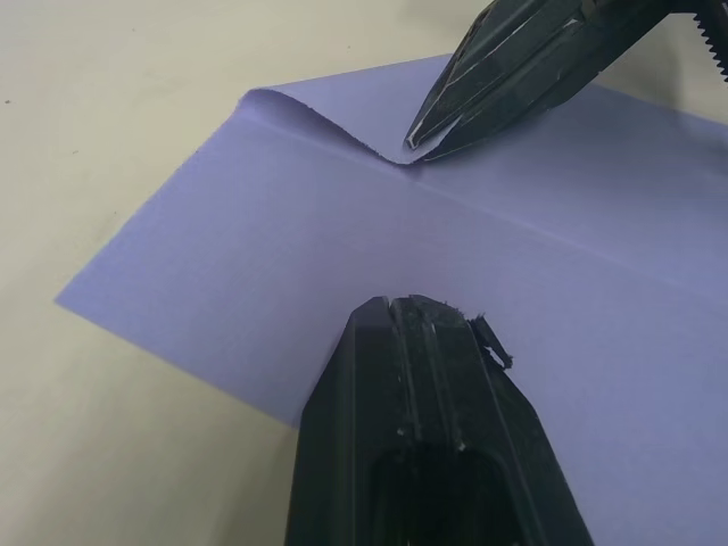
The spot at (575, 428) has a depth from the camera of 8.3 centimeters.
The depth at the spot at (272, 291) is 9.6 centimeters.
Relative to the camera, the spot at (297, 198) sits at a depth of 10.9 centimeters.
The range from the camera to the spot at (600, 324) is 9.5 centimeters.
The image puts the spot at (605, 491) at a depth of 7.7 centimeters.
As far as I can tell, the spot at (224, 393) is 8.4 centimeters from the camera.
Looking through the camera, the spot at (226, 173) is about 11.2 centimeters away.
